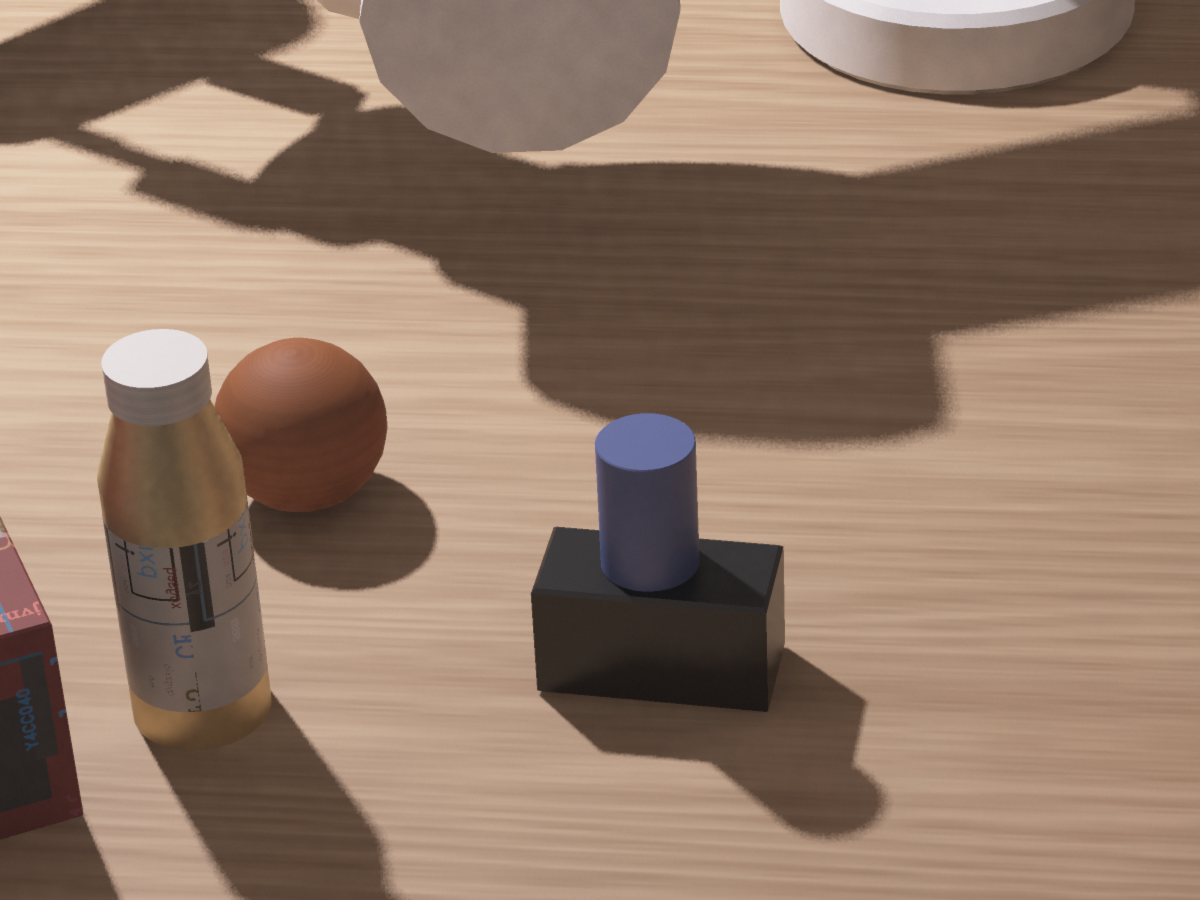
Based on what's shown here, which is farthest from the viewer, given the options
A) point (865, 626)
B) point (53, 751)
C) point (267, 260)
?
point (267, 260)

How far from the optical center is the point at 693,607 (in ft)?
3.41

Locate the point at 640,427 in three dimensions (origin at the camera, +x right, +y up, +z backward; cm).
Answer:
(1.2, 0.7, -103.6)

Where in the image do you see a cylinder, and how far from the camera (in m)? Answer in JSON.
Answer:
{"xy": [647, 502], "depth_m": 1.025}

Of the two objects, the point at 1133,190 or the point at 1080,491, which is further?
the point at 1133,190

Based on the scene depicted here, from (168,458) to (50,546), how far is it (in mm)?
156

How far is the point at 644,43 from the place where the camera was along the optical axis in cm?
118.9

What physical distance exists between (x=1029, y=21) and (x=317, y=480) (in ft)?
1.24

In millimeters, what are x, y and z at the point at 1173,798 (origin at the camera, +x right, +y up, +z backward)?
(166, -101, -1019)

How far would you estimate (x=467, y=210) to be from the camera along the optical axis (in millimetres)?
1303

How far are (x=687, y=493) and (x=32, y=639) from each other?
7.63 inches

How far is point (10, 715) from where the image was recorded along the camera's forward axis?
100.2 centimetres

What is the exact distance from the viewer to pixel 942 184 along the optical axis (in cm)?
130.4

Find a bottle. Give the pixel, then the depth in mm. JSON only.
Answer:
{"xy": [180, 547], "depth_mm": 1011}

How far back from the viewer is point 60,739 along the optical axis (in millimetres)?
1013

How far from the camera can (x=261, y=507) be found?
1155mm

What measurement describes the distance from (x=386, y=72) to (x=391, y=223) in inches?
4.46

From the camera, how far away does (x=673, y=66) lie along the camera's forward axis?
54.57 inches
